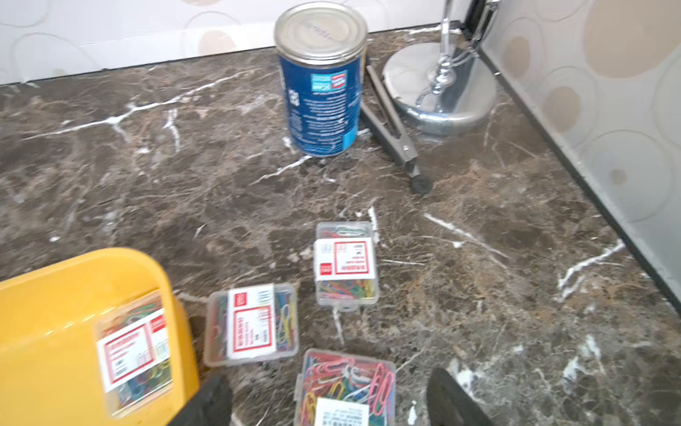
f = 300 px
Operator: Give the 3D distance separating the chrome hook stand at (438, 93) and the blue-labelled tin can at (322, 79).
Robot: I get 7.0 inches.
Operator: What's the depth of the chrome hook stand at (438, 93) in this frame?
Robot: 14.5 inches.
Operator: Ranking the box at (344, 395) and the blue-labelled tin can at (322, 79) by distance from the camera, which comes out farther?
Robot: My answer is the blue-labelled tin can.
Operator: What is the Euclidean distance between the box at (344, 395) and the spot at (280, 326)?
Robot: roughly 2.5 inches
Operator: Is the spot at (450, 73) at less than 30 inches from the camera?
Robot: yes
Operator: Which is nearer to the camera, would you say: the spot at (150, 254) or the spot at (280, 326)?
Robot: The spot at (280, 326) is nearer the lens.
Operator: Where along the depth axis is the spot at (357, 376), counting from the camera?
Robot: About 8.4 inches.
